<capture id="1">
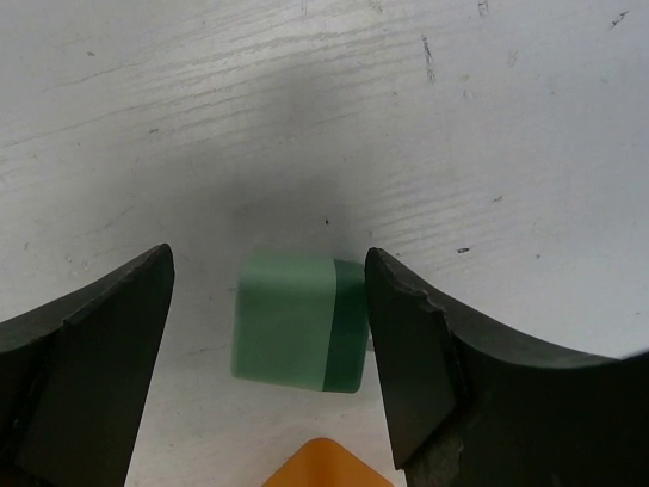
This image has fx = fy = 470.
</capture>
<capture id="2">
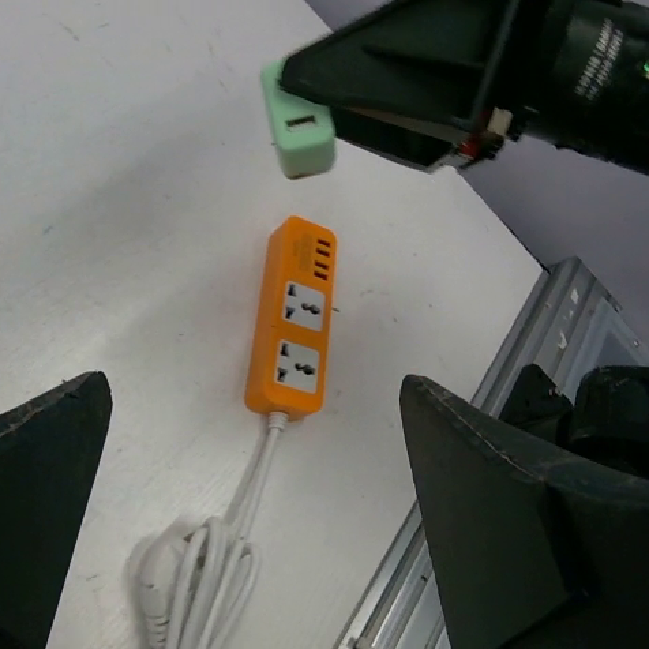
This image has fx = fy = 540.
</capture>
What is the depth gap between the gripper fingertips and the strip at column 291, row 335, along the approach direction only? Roughly 6.4 inches ahead of the tips.
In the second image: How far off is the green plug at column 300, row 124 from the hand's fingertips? 4.9 inches from the fingertips.
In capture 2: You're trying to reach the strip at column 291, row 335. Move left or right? That's right.
